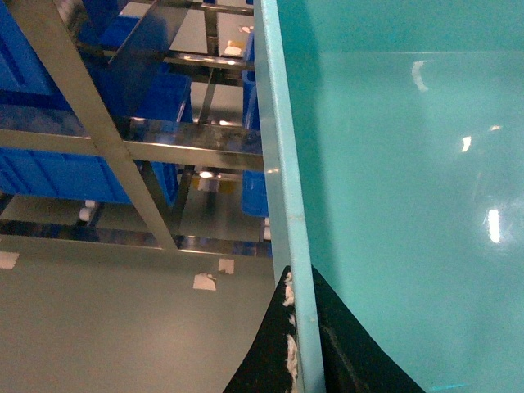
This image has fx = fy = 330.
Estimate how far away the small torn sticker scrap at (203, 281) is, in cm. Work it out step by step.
Real span ≈ 5.8 cm
Edges: (194, 281), (214, 281)
Span in pixels = 214 − 194 = 20 px
Distance = focal length × real span / span in pixels = 330 × 5.8 / 20 = 95.7 cm
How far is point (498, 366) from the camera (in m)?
0.16
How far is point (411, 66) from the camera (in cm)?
19.4
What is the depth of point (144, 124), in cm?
39.3
